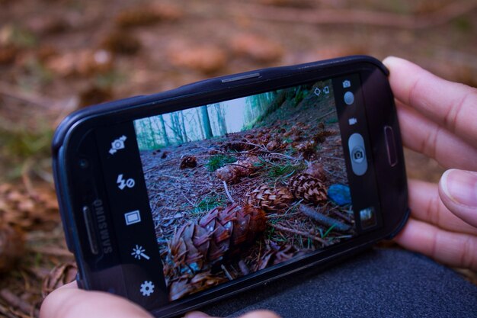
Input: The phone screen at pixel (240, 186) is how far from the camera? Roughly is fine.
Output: approx. 25 cm
